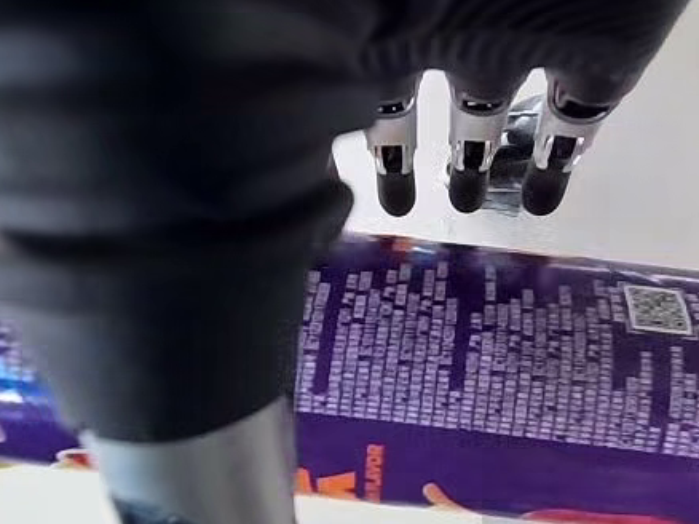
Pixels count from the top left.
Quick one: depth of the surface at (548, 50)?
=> That's 2.9 in.
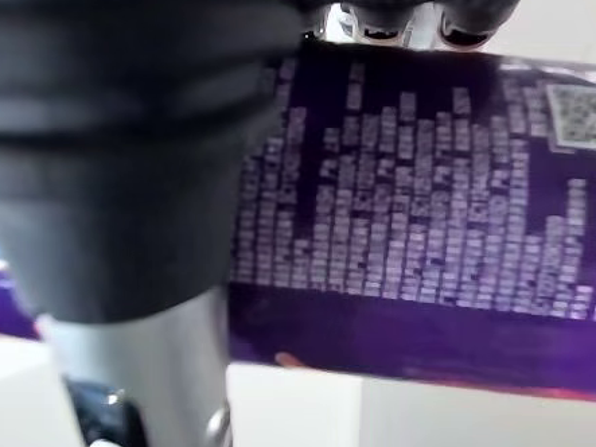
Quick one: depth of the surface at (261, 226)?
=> That's 3.1 in.
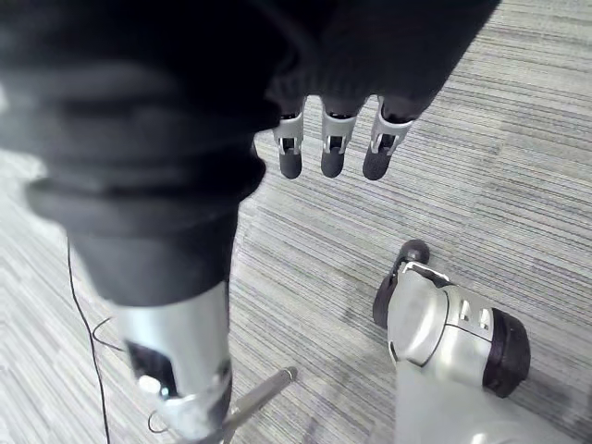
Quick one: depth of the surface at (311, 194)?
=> That's 26.4 in.
